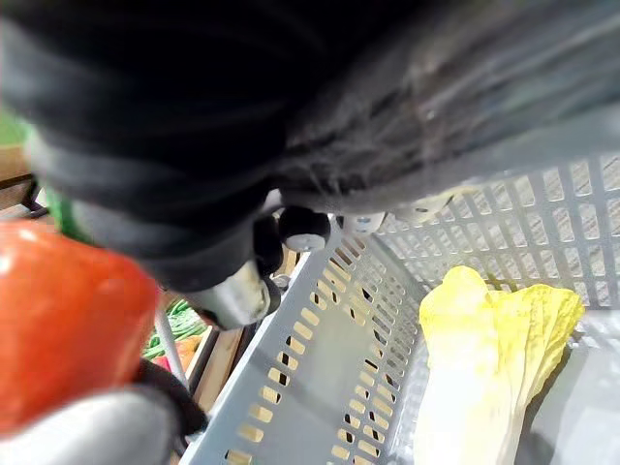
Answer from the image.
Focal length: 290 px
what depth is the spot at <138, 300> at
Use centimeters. 9.2cm.
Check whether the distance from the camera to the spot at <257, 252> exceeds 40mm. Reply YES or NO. YES.
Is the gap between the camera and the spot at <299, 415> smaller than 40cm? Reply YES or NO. YES.
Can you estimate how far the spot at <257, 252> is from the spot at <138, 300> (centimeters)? 4.0cm.
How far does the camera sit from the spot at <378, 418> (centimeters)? 26.5cm.
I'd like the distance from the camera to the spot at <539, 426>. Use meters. 0.233m.
